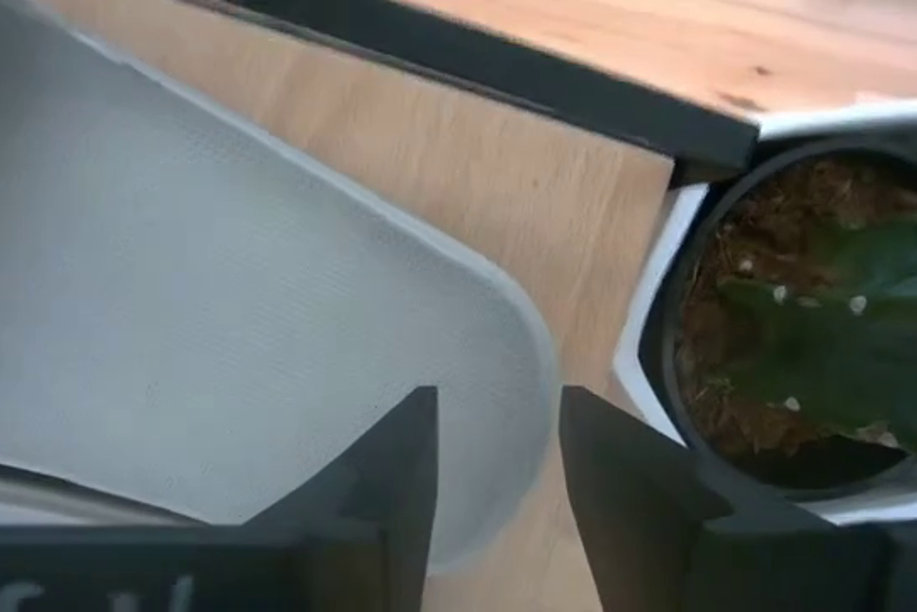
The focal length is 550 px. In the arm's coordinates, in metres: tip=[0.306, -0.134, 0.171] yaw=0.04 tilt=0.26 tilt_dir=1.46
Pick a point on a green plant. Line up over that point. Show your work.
Green plant: pixel (798, 306)
Spot straight below the gripper: (491, 367)
Offset right in the image ~ 0.081 m
Offset up in the image ~ 0.016 m
Image right, in the arm's axes = (cos(yaw), sin(yaw)) = (cos(0.04), sin(0.04)) = (0.999, 0.040)
Image up, in the arm's axes = (-sin(yaw), cos(yaw)) = (-0.040, 0.999)
Move = offset right * image right + offset up * image up = 0.081 * (0.999, 0.040) + 0.016 * (-0.040, 0.999) = (0.080, 0.019) m
New position = tip + move = (0.306, -0.134) + (0.080, 0.019) = (0.386, -0.115) m
Length of the move = sqrt(0.080**2 + 0.019**2) = 0.082 m
Lined up to begin with (within 0.02 m)? 0.082 >= 0.02, so no
